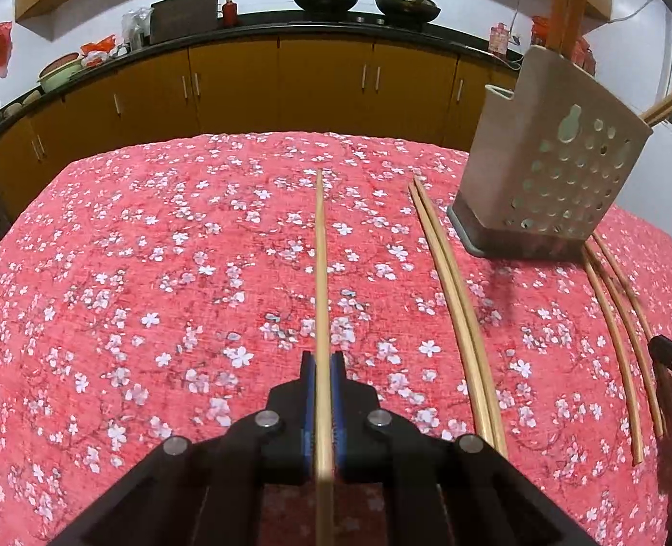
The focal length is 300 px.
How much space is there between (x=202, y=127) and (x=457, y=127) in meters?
1.174

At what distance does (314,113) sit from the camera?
1.145 meters

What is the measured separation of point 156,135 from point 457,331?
1485mm

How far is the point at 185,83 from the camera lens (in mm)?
947

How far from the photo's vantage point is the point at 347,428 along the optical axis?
75 millimetres

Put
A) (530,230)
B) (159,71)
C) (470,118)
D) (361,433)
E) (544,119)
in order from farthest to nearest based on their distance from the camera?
1. (470,118)
2. (159,71)
3. (530,230)
4. (544,119)
5. (361,433)

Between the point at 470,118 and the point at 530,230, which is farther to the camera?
the point at 470,118

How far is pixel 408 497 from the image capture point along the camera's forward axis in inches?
1.93

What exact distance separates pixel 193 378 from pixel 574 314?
9.35 inches

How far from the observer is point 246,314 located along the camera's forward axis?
0.463 ft

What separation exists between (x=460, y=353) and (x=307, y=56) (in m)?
1.227

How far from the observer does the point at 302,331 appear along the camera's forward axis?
13.8 cm

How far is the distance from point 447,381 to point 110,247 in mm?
228

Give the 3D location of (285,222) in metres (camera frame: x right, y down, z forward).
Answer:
(-0.033, -0.034, 0.192)

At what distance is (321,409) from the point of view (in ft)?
0.316

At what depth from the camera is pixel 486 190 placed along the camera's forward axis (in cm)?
16.4

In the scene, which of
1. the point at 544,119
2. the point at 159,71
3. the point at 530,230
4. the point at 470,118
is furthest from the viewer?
the point at 470,118

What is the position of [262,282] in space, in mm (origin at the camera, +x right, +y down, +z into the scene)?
(-39, 5, 156)

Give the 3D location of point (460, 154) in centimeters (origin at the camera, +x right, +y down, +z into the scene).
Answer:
(14.3, -13.7, 30.0)

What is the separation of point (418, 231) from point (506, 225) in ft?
0.201

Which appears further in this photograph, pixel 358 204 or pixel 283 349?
pixel 358 204

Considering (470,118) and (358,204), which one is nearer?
(358,204)

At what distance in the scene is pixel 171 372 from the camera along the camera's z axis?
0.116 metres
